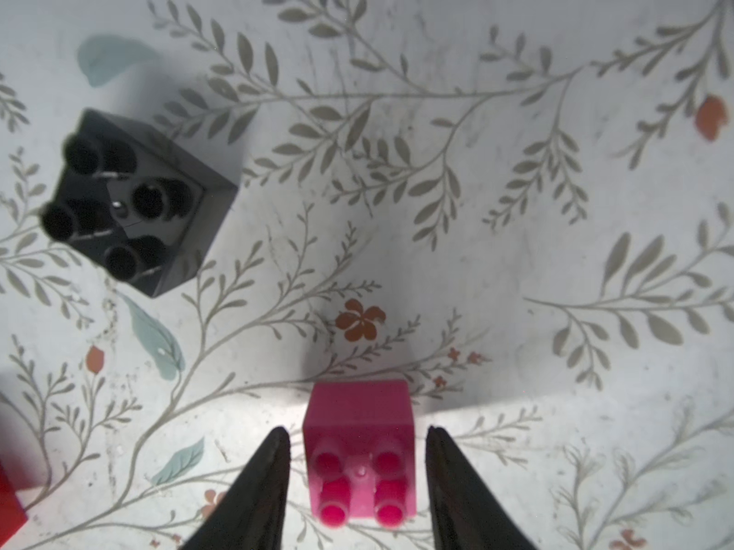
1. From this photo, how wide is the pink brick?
3.0 cm
